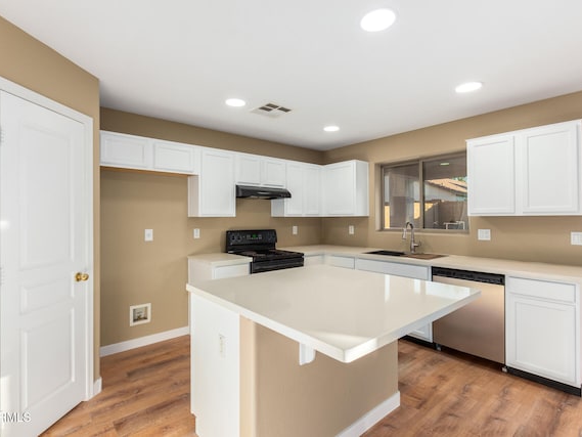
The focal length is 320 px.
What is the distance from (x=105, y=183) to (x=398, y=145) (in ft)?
11.2

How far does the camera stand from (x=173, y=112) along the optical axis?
319 cm

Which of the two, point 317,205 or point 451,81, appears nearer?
point 451,81

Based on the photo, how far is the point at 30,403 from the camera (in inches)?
71.8

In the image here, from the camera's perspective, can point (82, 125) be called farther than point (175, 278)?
No

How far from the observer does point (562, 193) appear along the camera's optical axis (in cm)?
262

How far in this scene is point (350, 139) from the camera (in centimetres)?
438

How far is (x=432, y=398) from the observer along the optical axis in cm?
233

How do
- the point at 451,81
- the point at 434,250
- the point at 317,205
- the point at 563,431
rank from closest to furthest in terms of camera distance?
1. the point at 563,431
2. the point at 451,81
3. the point at 434,250
4. the point at 317,205

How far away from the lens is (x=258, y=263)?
3508mm

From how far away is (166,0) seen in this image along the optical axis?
157cm

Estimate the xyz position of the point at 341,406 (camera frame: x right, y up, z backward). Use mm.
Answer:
(285, -1075, -1815)

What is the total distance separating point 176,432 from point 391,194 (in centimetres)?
365

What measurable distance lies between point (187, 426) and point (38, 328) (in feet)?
3.58

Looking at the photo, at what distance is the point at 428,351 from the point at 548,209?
167cm

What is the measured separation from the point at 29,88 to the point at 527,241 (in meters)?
4.09

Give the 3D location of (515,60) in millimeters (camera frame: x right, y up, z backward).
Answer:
(1543, 1086, -2212)

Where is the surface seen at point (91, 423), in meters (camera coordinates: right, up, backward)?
(-1.28, -1.31, -2.01)

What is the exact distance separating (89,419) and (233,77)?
8.48 ft

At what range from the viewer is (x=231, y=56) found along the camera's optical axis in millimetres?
2122

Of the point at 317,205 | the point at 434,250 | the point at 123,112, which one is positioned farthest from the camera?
the point at 317,205

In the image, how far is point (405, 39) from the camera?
1.92 meters
